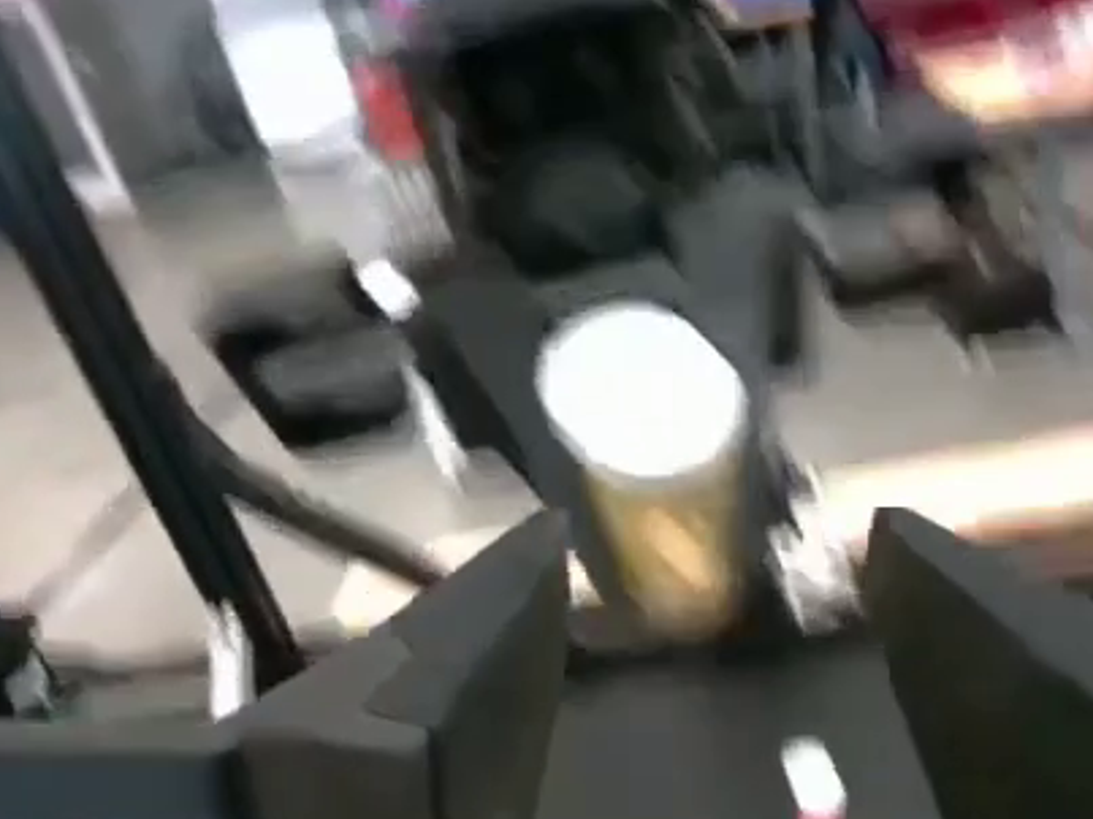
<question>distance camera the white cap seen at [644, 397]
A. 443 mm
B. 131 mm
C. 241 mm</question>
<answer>B</answer>
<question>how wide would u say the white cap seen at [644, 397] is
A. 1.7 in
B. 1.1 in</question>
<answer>B</answer>
